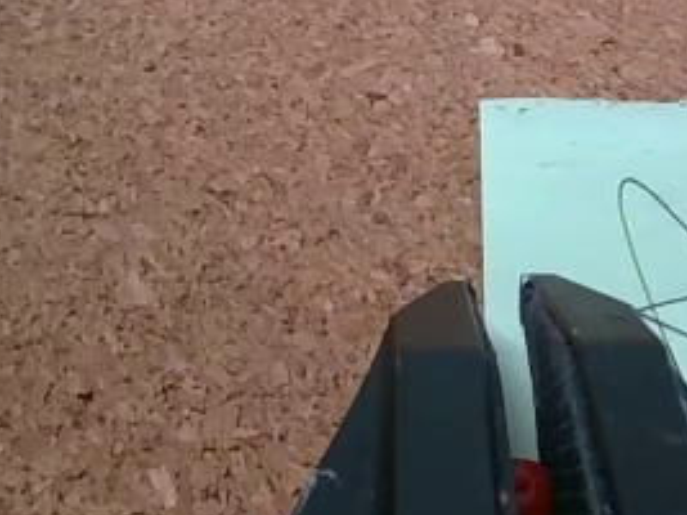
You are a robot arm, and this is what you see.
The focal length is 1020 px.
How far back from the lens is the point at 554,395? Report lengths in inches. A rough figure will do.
~3 in
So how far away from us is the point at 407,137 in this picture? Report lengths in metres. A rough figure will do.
~0.13 m
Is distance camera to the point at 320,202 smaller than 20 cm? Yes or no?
yes
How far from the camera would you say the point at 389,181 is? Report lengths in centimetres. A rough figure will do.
~13 cm
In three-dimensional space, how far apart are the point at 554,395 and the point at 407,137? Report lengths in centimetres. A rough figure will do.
~5 cm
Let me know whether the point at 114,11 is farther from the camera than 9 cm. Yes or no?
yes
